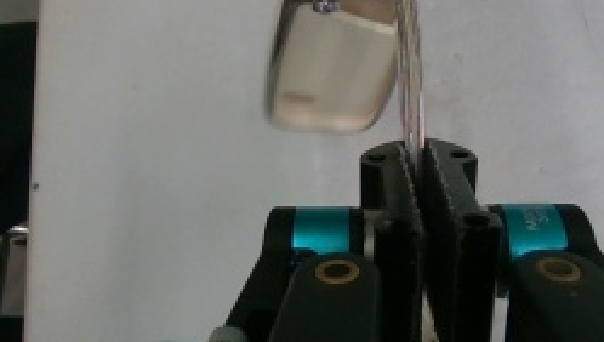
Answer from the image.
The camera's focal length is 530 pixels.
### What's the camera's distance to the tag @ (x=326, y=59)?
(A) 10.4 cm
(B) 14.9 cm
B

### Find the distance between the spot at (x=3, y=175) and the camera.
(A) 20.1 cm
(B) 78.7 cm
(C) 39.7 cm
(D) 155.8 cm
C

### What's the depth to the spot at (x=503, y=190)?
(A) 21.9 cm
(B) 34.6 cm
A

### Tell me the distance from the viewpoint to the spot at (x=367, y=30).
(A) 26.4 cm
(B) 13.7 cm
B

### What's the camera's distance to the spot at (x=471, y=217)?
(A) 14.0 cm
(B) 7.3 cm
B

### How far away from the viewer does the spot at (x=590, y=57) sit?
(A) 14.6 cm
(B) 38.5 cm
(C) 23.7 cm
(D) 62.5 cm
C

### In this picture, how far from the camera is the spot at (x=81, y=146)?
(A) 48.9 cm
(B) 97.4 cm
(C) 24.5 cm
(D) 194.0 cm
C

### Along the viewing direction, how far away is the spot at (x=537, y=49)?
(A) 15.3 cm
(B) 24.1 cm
B

